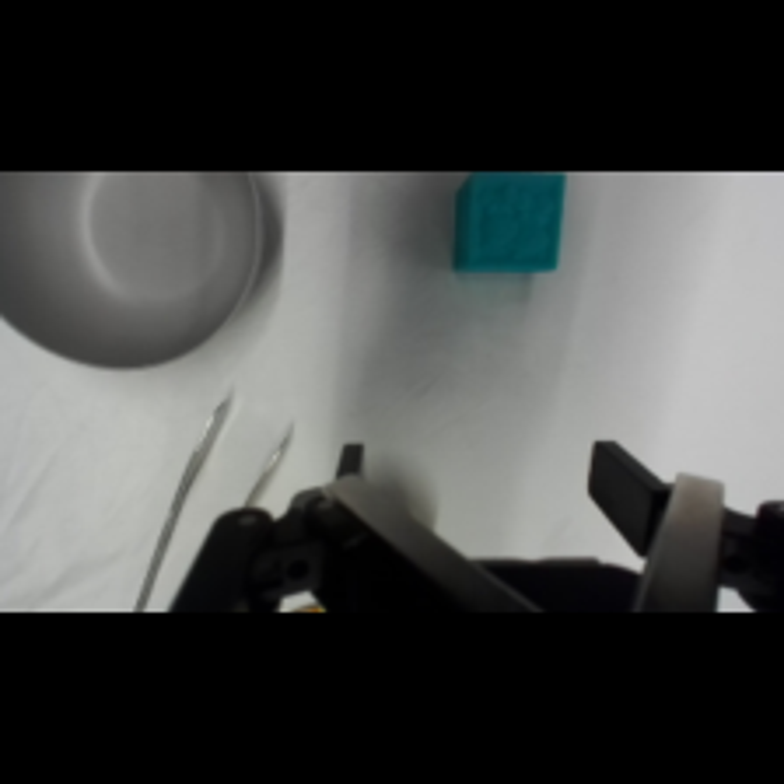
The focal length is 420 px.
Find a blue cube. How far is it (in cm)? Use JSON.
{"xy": [509, 222], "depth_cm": 25.1}
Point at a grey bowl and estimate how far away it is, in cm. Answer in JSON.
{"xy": [99, 267], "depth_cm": 29.5}
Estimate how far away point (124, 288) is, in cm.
29.9
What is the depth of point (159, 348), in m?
0.271
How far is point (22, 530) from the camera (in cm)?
34.1
